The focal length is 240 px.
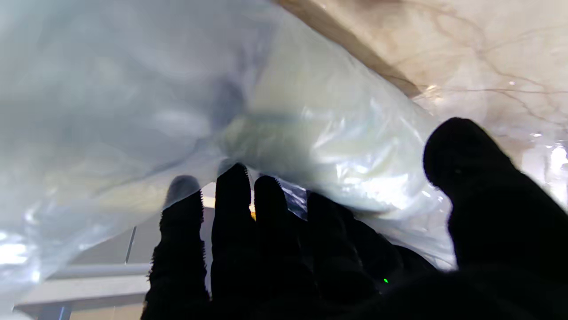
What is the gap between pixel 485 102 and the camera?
166mm

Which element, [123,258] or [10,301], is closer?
[10,301]

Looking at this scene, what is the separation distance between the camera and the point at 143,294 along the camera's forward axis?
0.40 meters

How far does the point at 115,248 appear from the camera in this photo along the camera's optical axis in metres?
0.38

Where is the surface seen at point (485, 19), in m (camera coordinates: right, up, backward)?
(0.089, 0.062, -0.105)

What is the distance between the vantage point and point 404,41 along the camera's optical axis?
127mm

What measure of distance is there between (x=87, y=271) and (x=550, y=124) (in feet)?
1.79

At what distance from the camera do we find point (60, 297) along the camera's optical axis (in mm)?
323

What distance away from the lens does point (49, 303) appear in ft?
1.03

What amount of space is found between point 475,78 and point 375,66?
0.06m

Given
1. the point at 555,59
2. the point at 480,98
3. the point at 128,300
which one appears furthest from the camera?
the point at 128,300

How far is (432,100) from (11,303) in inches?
20.05

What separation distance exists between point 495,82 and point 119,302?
519mm

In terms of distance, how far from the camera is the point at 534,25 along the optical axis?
0.336 feet

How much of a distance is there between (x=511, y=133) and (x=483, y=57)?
120 mm

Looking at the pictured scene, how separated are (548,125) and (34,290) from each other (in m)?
0.57

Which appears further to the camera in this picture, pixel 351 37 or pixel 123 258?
pixel 123 258

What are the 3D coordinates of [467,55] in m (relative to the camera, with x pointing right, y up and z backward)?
(0.098, 0.055, -0.127)

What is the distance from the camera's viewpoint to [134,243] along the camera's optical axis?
0.39 m

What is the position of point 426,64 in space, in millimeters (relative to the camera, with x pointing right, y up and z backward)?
(84, 56, -141)

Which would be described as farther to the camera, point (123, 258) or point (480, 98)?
point (123, 258)

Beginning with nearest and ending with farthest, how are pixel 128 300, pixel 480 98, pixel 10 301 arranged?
1. pixel 480 98
2. pixel 10 301
3. pixel 128 300

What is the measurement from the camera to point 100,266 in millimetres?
359
